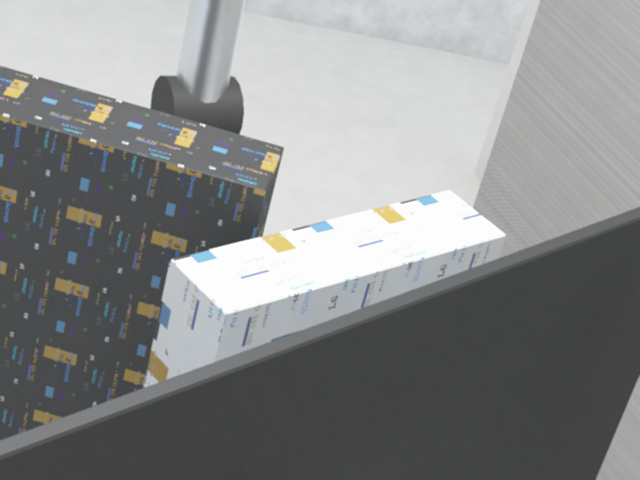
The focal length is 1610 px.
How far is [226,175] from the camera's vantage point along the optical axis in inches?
35.44

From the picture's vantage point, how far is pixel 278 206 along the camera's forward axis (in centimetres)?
297.0

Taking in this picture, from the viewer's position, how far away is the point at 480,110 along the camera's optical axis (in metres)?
3.484

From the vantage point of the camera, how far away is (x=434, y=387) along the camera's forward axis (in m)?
0.703

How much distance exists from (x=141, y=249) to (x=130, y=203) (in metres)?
0.030

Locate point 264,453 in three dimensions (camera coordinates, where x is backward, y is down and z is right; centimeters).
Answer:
(-63.5, 8.4, -2.2)

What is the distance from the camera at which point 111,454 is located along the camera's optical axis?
564mm

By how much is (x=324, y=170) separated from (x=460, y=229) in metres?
2.173

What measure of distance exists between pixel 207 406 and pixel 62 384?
42.1 centimetres

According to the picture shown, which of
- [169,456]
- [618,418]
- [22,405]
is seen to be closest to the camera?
[169,456]

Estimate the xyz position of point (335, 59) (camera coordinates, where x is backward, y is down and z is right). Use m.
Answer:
(-3.534, -0.397, 0.034)

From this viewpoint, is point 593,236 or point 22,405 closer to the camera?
point 593,236

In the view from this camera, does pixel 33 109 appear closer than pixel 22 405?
Yes

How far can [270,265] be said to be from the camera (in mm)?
873

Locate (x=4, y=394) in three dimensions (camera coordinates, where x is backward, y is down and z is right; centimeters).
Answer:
(-100.4, 9.7, -19.7)

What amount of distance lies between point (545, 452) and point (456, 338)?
16.1 centimetres

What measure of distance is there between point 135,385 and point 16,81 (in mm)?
198

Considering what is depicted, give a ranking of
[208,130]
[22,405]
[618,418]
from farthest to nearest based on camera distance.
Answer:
[22,405], [208,130], [618,418]

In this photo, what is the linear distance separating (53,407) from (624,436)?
0.545 meters

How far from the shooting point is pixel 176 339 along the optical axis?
869 mm

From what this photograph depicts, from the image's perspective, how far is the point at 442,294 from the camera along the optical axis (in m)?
0.663

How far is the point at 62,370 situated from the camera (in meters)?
0.986
